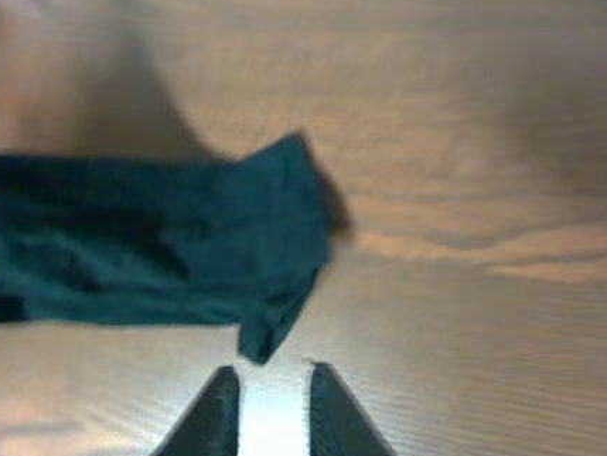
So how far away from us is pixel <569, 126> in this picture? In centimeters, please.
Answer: 34.2 centimeters
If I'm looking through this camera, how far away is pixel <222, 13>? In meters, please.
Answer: 0.438 meters
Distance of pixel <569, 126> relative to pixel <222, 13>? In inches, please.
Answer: 12.4 inches
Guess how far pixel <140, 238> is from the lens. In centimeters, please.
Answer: 36.4 centimeters
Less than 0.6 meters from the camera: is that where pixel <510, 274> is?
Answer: yes
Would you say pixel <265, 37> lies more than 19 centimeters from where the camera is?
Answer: yes
